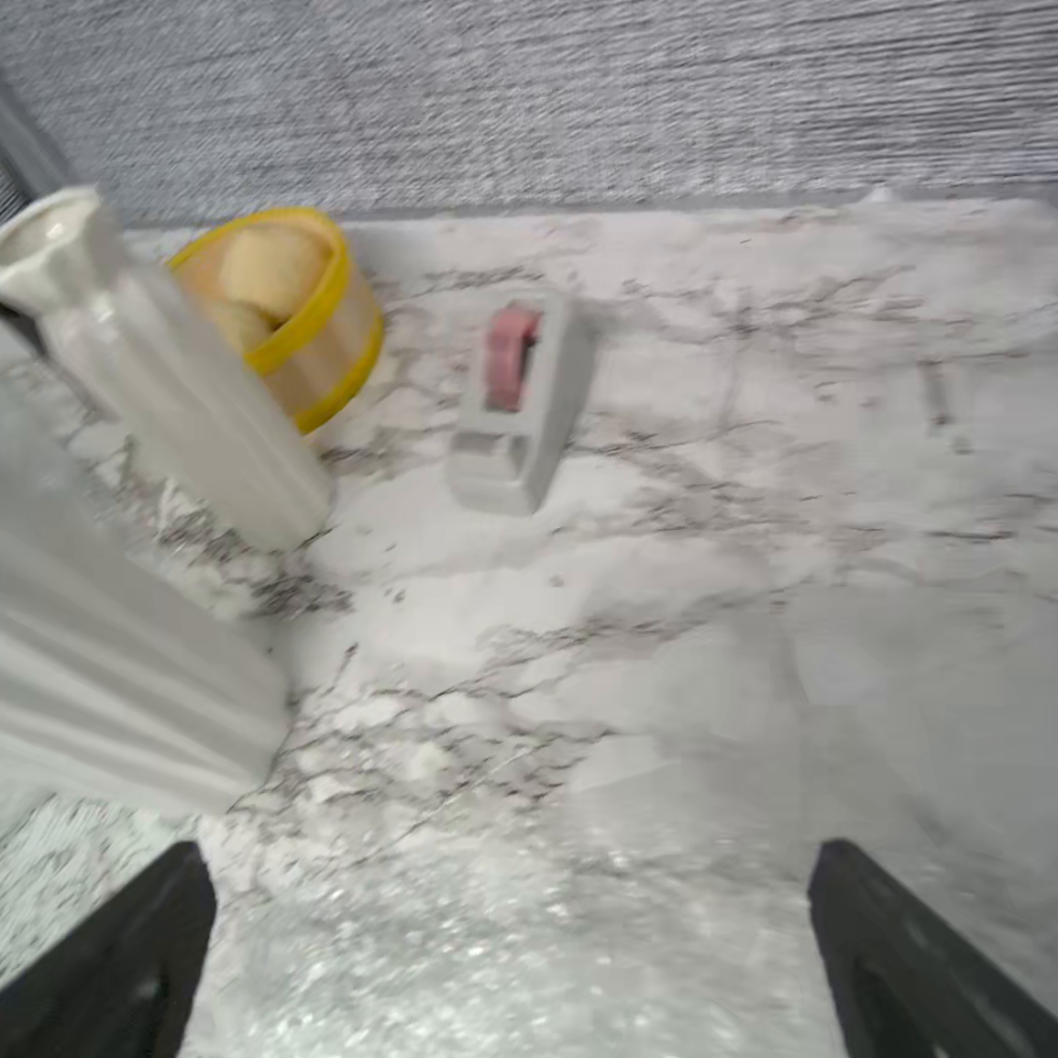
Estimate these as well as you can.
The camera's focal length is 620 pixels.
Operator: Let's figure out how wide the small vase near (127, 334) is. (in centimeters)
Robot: 5 centimeters
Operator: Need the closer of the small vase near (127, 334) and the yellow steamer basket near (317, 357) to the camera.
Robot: the small vase
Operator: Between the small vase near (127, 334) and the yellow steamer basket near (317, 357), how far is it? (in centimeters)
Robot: 15 centimeters
